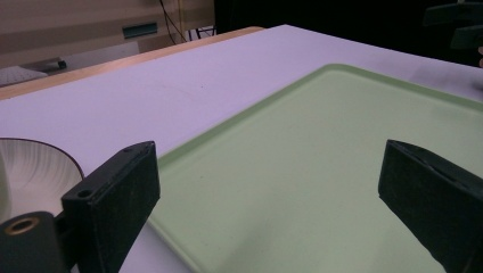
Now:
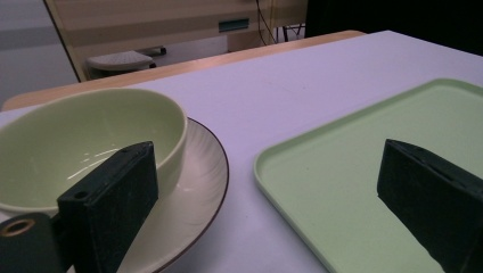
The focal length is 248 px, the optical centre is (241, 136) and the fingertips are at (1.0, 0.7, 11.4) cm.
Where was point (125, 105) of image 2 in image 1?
out of view
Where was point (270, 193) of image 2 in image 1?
[155, 216]
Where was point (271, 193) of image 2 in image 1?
[154, 218]
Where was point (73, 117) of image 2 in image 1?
out of view
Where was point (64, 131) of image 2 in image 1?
out of view
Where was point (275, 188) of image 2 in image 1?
[162, 208]
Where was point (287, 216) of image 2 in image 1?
[173, 243]
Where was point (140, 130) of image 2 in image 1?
out of view
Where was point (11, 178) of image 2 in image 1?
out of view
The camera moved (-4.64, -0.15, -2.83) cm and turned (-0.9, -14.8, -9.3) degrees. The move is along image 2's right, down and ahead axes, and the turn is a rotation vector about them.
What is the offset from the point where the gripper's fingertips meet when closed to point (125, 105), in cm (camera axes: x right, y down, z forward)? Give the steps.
In image 1: out of view, so can't triangulate
Depth ≈ 20.6 cm
Right of the camera = (x − centre x) × depth / focal length = (125 − 241) × 20.6 / 248 = -9.6 cm
Down from the camera = (y − centre y) × depth / focal length = (105 − 136) × 20.6 / 248 = -2.6 cm
Offset = (right, down, depth) − fingertips = (-9.6, -2.6, 20.6) − (1.0, 0.7, 11.4) = (-10.6, -3.3, 9.2) cm
Is that point where the fingertips would close? no
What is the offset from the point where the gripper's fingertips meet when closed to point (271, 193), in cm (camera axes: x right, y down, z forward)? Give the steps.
In image 1: (154, 218)
Lens distortion: small
With the camera's turn undone = (154, 218) rotated by (0.9, 14.8, 9.3) degrees = (211, 200)
Parallax in x = 211 − 271 = -60 px
Pixels from centre = 211 − 241 = -30 px
Depth = (focal length × move right − pixels from centre × move ahead) / parallax = (248 × (-4.64) − (-30) × (-2.83)) / (-60) = (-1150.72 − 84.9) / (-60) = -1235.62 / (-60) = 20.6 cm
Right of the camera = (x − centre x) × depth / focal length = (271 − 241) × 20.6 / 248 = 2.5 cm
Down from the camera = (y − centre y) × depth / focal length = (193 − 136) × 20.6 / 248 = 4.7 cm
Offset = (right, down, depth) − fingertips = (2.5, 4.7, 20.6) − (1.0, 0.7, 11.4) = (1.5, 4.0, 9.2) cm
Is that point where the fingertips would close? no
